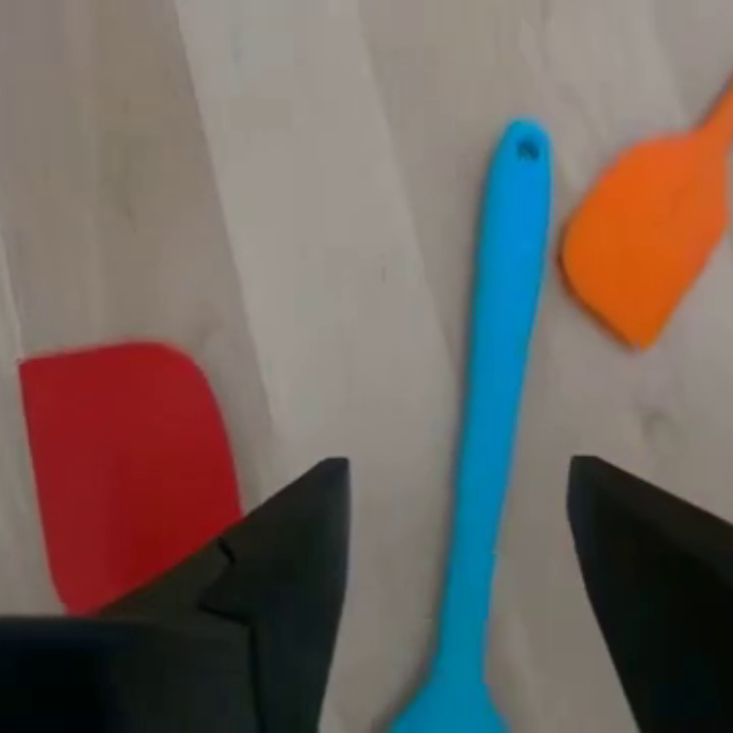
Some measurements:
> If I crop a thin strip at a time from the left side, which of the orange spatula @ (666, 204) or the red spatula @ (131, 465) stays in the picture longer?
The orange spatula
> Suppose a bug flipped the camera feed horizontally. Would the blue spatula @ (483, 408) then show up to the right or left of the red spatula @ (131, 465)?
Left
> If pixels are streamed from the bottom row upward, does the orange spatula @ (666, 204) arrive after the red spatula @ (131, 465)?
Yes
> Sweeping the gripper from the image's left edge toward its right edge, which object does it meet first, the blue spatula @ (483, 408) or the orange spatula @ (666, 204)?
The blue spatula
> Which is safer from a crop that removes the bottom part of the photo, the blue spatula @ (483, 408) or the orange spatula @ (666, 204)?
The orange spatula
